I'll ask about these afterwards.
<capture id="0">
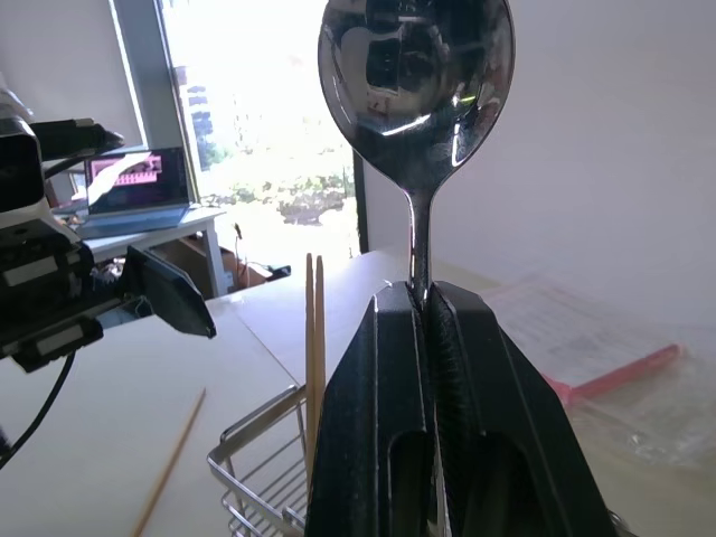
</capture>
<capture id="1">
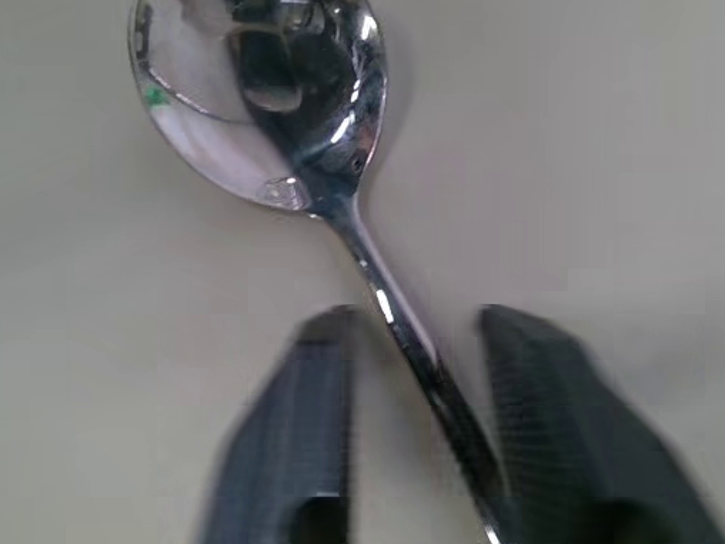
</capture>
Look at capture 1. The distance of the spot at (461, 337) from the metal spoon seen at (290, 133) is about 4.8 centimeters.
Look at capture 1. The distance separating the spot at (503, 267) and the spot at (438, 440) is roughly 3.4 centimeters.
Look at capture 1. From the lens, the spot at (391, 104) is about 11.4 centimeters away.
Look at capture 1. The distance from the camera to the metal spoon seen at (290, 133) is 10.1 centimeters.
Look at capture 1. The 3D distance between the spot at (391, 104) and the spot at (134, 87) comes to 5.3 centimeters.
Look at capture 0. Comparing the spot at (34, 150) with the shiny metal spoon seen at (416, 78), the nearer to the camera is the shiny metal spoon seen at (416, 78).
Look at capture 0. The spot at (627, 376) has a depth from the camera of 45.8 centimeters.
